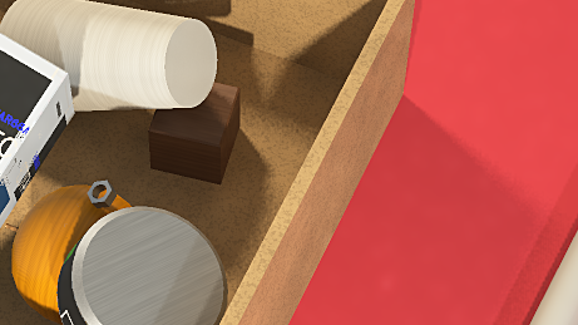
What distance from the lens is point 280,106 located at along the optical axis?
1197mm

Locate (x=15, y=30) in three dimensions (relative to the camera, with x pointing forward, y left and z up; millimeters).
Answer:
(1140, 157, 76)

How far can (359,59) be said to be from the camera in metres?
1.07

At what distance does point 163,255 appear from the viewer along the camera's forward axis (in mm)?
1031

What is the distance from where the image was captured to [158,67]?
1093 millimetres

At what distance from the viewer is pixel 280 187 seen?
1.17 metres

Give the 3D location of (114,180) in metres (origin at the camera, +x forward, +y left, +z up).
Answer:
(1.166, 0.102, -0.010)

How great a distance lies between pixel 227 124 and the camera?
3.734ft

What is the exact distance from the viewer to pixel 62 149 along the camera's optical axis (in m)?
1.18

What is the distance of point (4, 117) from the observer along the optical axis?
40.13 inches

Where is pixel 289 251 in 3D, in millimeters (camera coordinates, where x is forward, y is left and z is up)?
(1043, 0, -47)

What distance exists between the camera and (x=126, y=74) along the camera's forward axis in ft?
3.62
